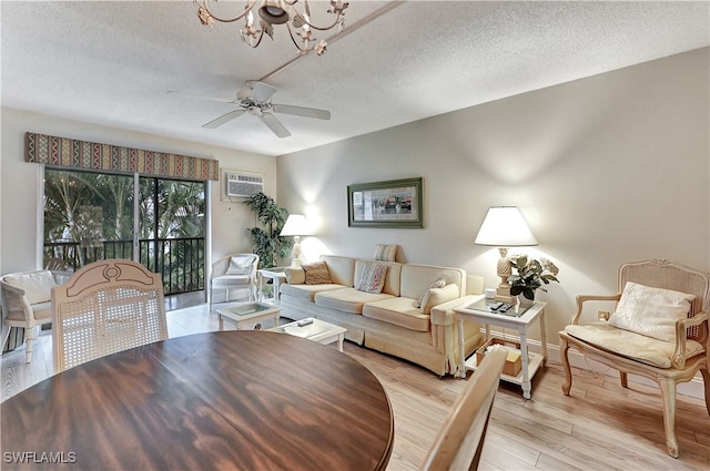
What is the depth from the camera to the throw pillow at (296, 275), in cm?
418.8
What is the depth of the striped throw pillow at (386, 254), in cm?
399.6
